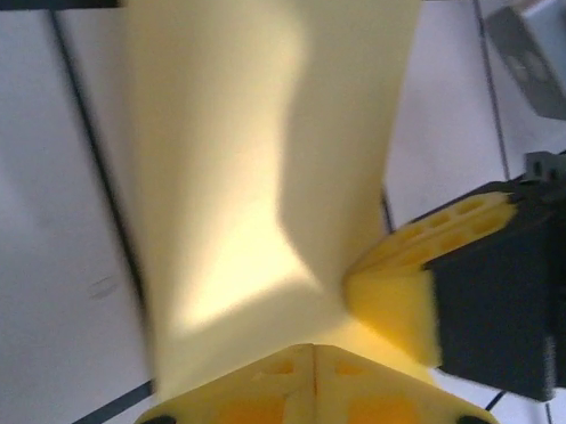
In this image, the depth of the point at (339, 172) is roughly 16 cm.
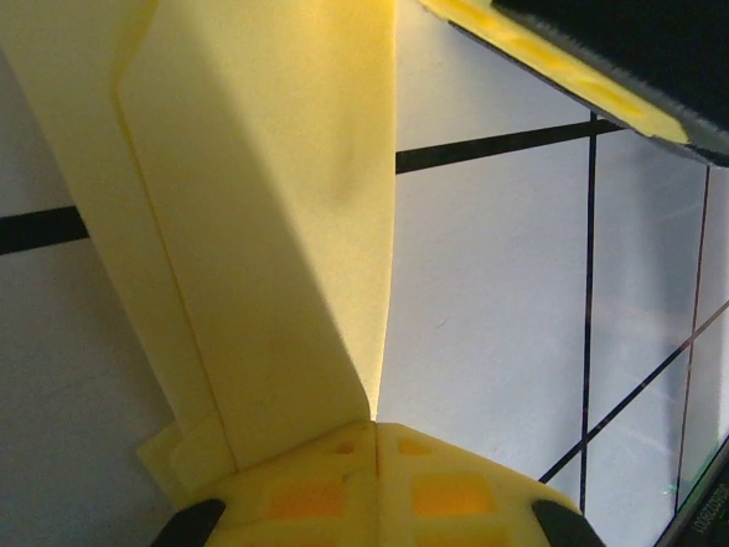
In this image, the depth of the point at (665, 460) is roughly 22 cm.
